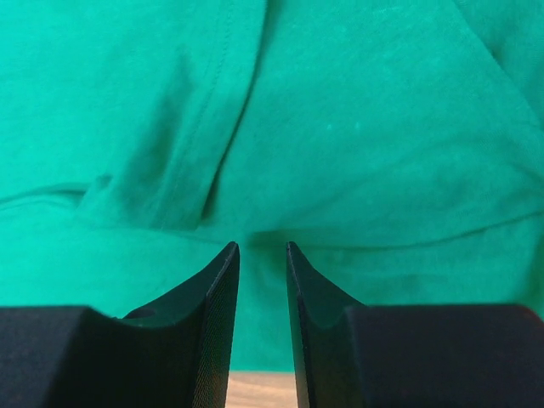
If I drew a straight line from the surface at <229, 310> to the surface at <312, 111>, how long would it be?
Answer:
Around 3.4 in, point to point.
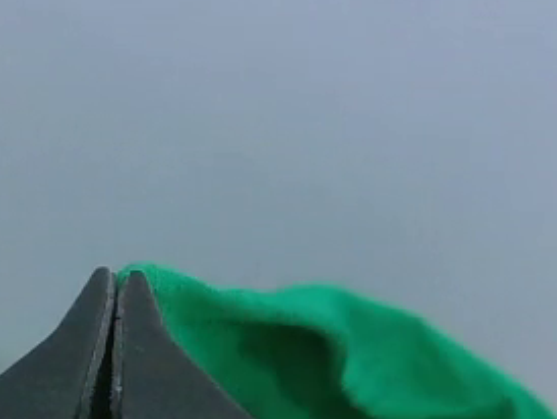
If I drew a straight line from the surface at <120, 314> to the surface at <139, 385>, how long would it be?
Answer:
Around 1.2 in, point to point.
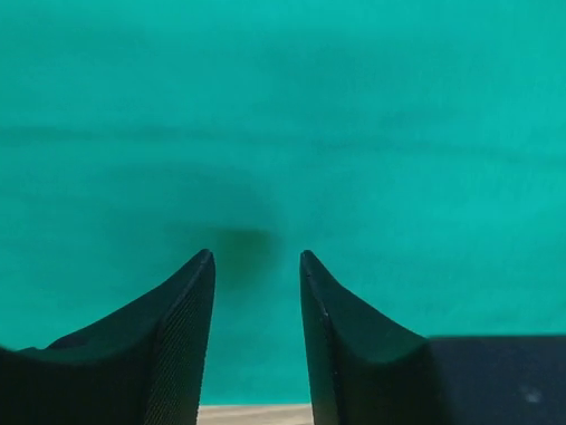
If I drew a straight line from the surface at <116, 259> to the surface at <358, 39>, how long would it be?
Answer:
Around 4.6 in, point to point.
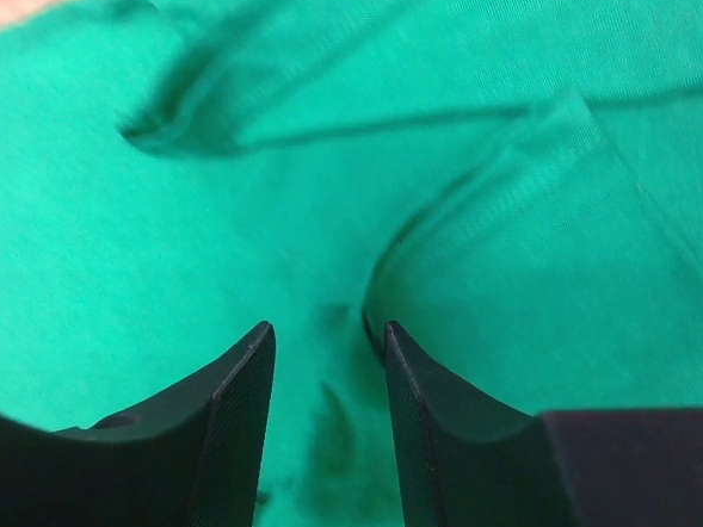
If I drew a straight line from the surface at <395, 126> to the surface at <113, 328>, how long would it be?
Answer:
Around 5.8 in, point to point.
